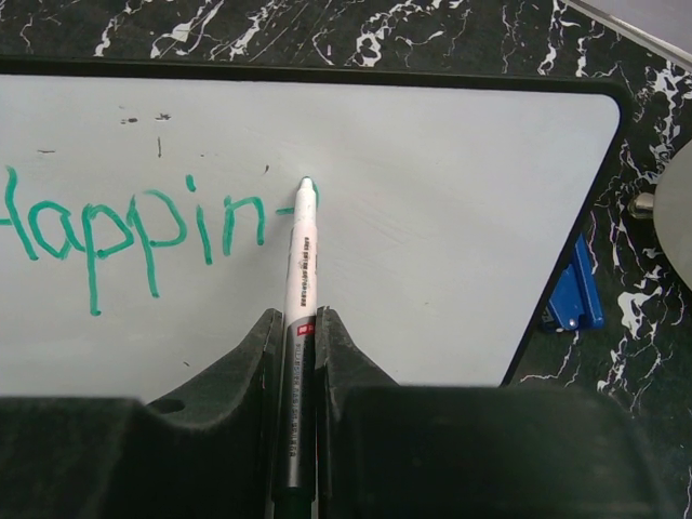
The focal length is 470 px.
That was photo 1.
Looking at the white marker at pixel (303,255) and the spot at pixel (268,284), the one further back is the spot at pixel (268,284).
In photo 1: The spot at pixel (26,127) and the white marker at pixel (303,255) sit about 11 centimeters from each other.
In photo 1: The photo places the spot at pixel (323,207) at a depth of 20 centimeters.
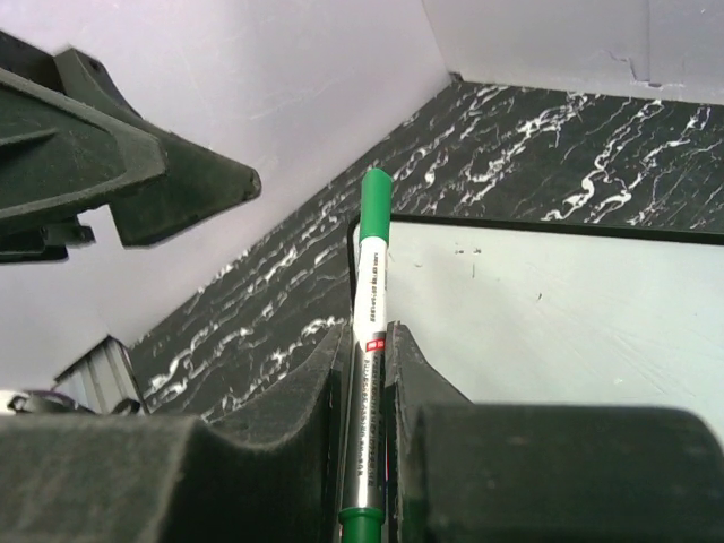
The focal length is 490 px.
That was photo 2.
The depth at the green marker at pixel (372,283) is 16 centimeters.
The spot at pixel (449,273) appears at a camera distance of 29 centimeters.
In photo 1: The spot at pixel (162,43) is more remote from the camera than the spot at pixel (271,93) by 20 centimeters.
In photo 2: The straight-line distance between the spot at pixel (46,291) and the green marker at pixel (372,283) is 68 centimeters.
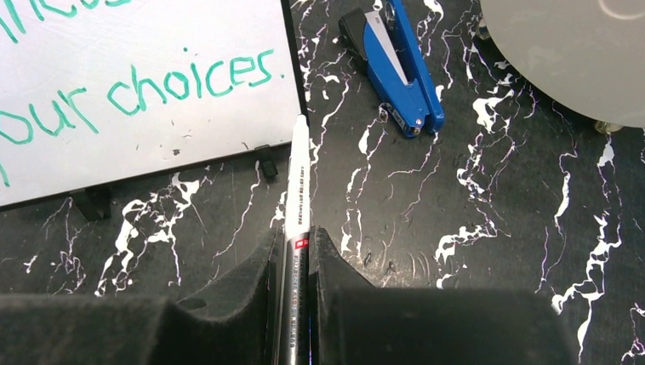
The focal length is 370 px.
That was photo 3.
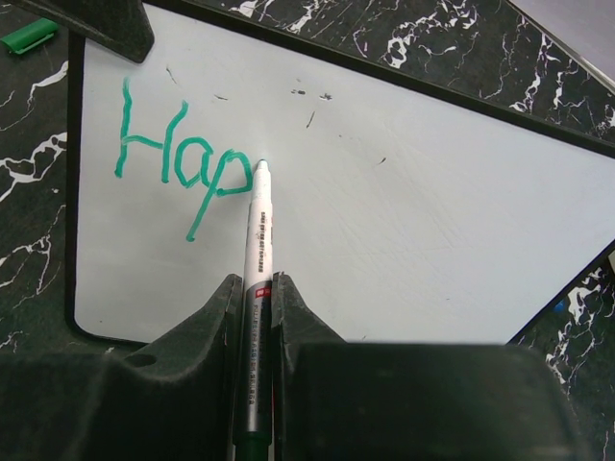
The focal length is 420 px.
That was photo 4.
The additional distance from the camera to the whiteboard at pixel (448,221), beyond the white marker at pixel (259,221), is 7 centimeters.
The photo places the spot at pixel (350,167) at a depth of 21 centimeters.
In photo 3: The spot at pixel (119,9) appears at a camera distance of 24 centimeters.
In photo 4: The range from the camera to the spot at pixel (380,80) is 18 centimeters.
